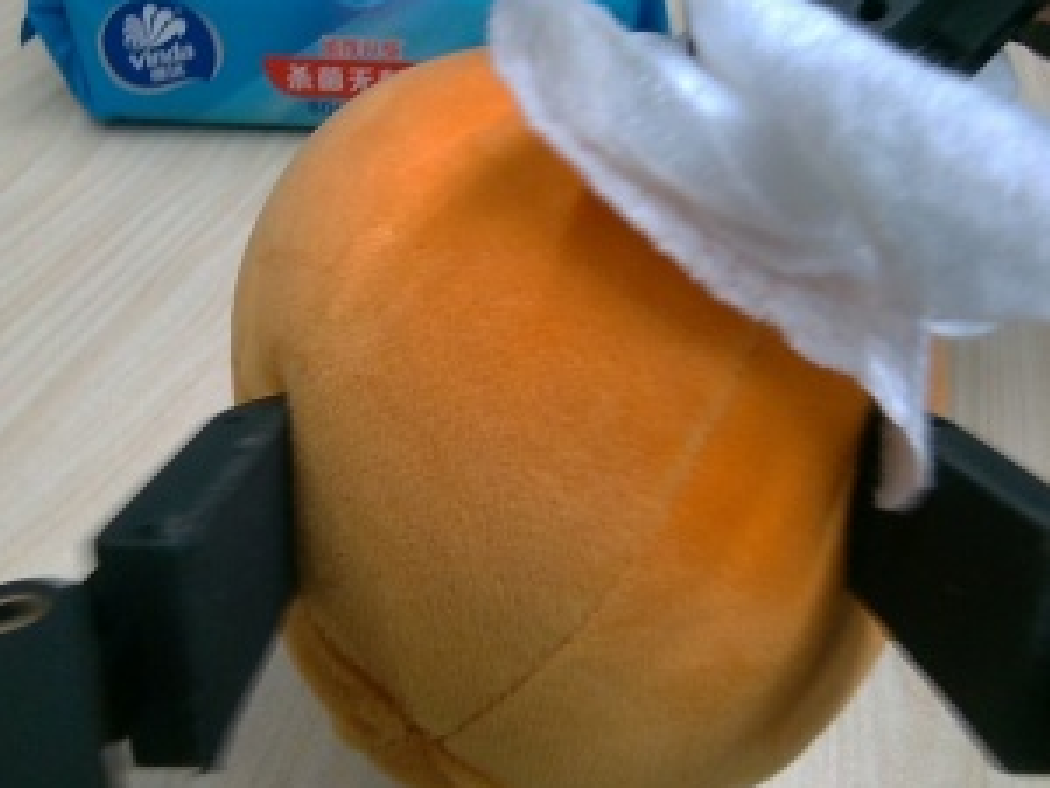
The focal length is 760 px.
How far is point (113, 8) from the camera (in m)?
0.224
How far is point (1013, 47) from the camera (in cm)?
37.0
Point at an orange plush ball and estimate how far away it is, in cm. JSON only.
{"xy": [582, 639], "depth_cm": 7.3}
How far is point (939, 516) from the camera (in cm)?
7.2
